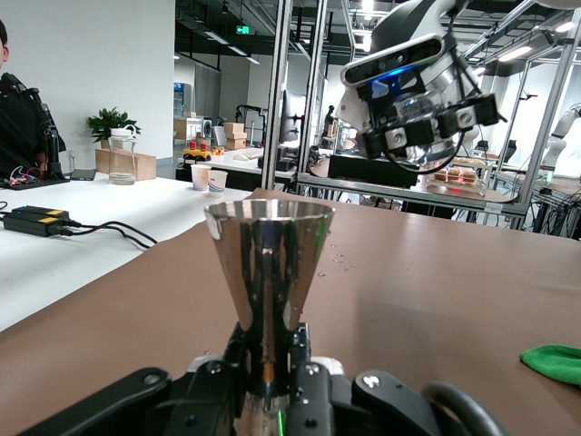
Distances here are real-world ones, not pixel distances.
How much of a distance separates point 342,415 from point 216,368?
0.044m

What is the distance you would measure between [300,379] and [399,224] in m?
1.065

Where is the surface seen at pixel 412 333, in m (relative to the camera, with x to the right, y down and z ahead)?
(0.175, 0.164, 0.514)

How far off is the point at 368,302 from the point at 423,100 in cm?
36.2

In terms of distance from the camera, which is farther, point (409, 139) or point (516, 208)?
point (516, 208)

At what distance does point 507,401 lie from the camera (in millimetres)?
399

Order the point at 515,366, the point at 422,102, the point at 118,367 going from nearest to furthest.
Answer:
the point at 422,102
the point at 118,367
the point at 515,366

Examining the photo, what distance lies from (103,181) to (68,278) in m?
0.816

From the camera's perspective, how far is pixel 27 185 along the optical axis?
108.0 cm

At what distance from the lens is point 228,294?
56.5 cm

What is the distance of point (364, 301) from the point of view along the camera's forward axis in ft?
1.953

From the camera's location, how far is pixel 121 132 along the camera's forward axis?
1.232 m

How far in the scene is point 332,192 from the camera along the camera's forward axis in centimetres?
197.1

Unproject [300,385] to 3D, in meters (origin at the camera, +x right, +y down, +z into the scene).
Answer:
(0.002, 0.051, 0.109)

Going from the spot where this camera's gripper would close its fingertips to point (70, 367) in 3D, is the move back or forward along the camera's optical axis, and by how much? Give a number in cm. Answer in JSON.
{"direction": "forward", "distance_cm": 20.8}

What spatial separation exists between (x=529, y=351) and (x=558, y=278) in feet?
1.444

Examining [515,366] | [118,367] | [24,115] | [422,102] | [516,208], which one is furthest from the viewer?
[516,208]

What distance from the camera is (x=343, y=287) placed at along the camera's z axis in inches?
25.07

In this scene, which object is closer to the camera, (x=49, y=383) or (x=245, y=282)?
(x=245, y=282)

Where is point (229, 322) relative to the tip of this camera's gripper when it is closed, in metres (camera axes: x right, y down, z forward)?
(-0.079, 0.078, 0.325)

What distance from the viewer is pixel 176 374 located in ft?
1.250

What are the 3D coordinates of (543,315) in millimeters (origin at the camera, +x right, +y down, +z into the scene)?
(443, 166, 617)

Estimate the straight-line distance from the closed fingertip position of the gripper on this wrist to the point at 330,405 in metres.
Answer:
0.072

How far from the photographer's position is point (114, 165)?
4.186 ft

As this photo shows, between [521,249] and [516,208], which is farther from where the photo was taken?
[516,208]

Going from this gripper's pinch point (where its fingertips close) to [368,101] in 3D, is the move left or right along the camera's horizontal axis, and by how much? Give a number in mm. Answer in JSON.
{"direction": "right", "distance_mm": 86}
